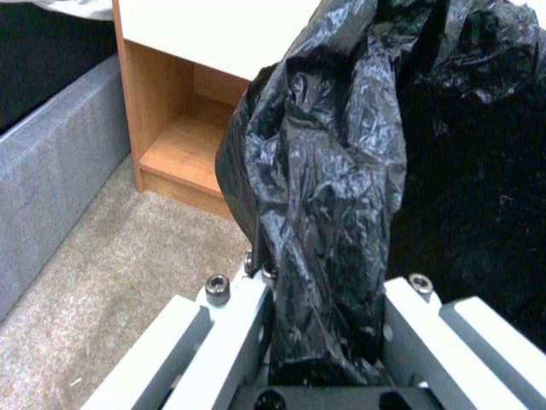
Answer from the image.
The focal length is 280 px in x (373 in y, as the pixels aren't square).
Am I right that the point at (48,249) is closer to the camera than the point at (464,57), or not? True or false?
False
Camera-to-point at (226,262) range?
I'd say 0.605 meters.
Compute the depth of the point at (43,154) in camera coordinates.
Around 0.465 meters.
Which of the point at (193,214) and the point at (313,233) is at the front, depth-wise?
The closer one is the point at (313,233).
